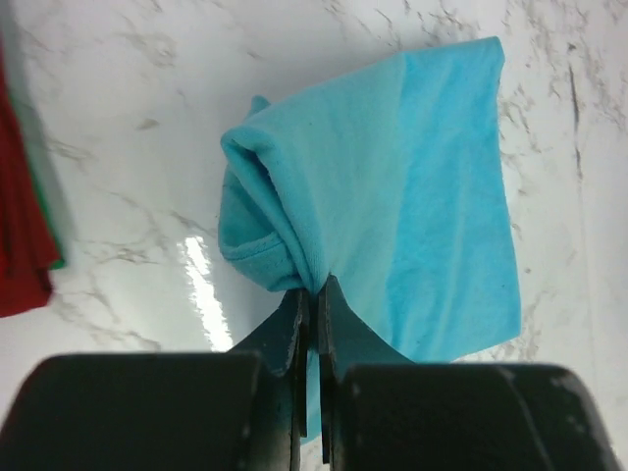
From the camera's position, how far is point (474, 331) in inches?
11.04

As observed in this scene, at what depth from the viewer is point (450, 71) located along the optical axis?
0.789ft

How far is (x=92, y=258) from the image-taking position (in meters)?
0.23

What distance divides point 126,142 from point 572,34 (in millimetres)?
313

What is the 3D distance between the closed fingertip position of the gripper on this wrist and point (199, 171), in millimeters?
129

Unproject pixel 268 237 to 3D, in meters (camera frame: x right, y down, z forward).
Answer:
(-0.017, 0.000, 0.127)

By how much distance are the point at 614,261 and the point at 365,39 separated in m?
0.27

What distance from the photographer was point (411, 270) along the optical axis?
25.5 cm

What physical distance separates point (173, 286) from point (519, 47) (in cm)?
28.6

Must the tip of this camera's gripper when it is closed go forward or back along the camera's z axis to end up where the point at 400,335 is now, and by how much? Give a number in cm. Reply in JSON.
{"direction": "forward", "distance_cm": 10.6}

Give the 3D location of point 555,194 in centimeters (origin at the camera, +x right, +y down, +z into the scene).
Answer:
(18.1, -3.2, 29.2)

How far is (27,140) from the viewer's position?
0.712 ft

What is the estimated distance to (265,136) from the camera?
0.11 meters

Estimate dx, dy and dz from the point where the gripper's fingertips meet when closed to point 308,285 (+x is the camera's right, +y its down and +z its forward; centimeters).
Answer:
(-0.2, -0.2, -1.7)

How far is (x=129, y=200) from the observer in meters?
0.23

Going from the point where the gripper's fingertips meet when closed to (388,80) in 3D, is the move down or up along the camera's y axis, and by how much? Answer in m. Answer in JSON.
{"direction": "up", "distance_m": 0.102}

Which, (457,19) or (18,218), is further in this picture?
(457,19)

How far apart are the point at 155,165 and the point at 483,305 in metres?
0.24

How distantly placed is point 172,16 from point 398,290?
21.6 centimetres

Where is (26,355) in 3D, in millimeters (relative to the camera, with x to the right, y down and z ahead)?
(-181, 73, 235)

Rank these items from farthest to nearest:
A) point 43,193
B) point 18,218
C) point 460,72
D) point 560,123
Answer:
point 560,123 → point 460,72 → point 43,193 → point 18,218

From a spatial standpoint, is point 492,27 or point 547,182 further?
point 547,182

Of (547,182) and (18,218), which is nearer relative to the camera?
(18,218)

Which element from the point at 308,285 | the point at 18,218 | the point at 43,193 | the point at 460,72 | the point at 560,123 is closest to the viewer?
the point at 308,285

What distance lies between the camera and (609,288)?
12.46 inches

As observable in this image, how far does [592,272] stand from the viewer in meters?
0.31

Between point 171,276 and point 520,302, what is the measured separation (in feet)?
0.83
